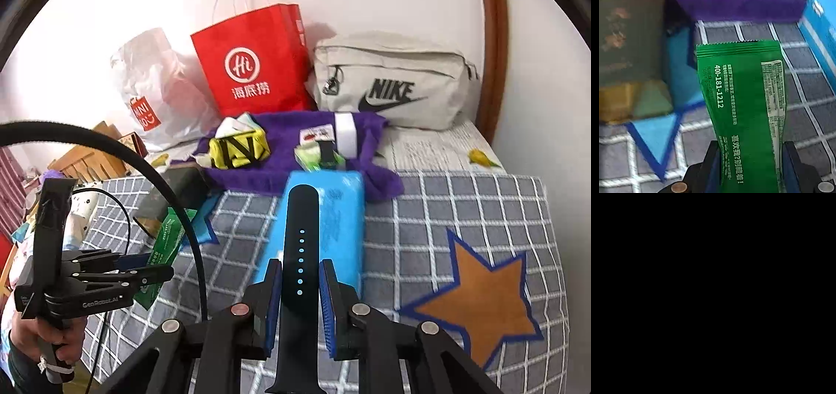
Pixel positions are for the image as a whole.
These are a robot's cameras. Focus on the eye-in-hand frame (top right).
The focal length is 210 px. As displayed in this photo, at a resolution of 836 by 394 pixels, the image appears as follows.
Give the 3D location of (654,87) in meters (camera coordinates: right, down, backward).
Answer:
(-0.045, -0.006, -0.145)

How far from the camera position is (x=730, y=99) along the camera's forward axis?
0.408 feet

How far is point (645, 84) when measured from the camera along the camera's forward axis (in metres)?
0.139

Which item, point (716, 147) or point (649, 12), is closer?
point (716, 147)

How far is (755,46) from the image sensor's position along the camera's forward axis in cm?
12.9

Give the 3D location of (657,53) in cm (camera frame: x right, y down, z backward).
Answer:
(-4.4, -3.0, -14.7)

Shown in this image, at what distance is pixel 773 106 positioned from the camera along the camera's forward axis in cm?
12.3

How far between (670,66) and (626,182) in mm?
119

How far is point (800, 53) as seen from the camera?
23.3 centimetres

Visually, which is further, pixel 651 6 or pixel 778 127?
pixel 651 6

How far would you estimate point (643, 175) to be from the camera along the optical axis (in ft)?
0.523

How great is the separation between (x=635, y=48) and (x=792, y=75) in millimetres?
158

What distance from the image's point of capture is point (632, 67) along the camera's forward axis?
0.138 m

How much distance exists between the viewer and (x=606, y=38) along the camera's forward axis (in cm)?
14.9

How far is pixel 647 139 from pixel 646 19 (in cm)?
10.1

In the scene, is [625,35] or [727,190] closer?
[727,190]

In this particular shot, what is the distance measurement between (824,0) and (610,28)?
22.2 centimetres

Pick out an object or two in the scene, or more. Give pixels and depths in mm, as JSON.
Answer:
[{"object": "green sachet", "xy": [748, 130], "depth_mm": 119}, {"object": "dark tin", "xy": [624, 57], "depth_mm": 141}]
